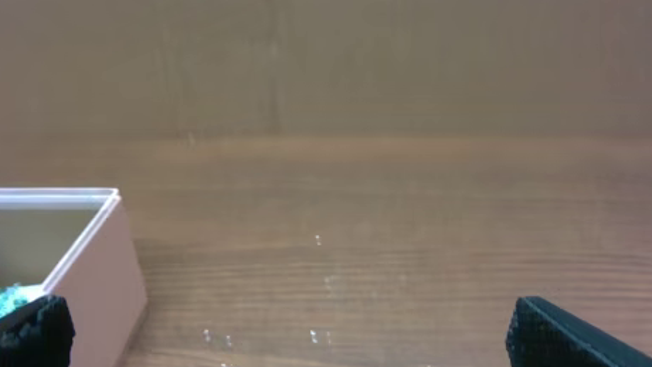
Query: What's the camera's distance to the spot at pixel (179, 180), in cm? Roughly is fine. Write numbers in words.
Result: fifty-two centimetres
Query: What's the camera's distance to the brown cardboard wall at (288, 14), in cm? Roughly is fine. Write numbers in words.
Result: fifty-five centimetres
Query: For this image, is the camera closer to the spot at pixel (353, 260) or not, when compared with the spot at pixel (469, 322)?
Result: no
